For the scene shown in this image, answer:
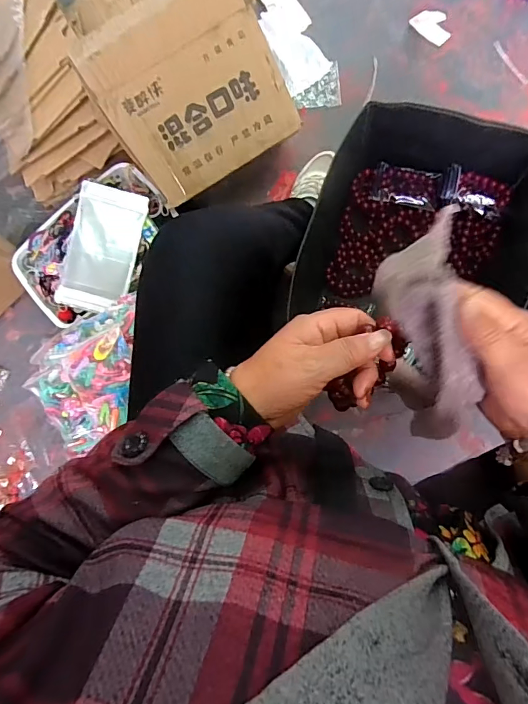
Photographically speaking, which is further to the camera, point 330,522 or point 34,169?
point 34,169

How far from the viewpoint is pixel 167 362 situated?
1.407ft

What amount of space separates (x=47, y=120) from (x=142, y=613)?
888mm

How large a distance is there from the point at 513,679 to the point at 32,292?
33.00 inches

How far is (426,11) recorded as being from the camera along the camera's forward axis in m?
0.854

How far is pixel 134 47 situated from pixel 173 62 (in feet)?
0.194

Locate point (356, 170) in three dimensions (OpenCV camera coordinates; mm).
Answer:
(171, -335, 785)

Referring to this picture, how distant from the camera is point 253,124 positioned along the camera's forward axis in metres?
0.710

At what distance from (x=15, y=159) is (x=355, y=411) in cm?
81.5

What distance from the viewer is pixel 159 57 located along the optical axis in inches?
25.59

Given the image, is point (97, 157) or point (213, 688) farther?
point (97, 157)

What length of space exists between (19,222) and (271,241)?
64.1cm

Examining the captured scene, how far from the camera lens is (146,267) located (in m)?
0.425

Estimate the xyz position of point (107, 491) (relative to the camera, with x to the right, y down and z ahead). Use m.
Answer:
(-0.102, 0.091, 0.278)

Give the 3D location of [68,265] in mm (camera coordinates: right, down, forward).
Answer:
(-341, -151, 740)

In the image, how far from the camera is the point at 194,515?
9.83 inches

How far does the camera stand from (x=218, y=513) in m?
0.250

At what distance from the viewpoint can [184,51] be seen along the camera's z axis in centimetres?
65.6

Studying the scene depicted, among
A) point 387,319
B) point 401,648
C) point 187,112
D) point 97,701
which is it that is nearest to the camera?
point 97,701

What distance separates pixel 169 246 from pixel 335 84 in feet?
2.193

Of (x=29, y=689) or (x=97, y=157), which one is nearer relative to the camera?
(x=29, y=689)

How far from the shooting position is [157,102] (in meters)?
0.670

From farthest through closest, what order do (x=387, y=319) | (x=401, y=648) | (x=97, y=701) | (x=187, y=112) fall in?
1. (x=187, y=112)
2. (x=387, y=319)
3. (x=401, y=648)
4. (x=97, y=701)
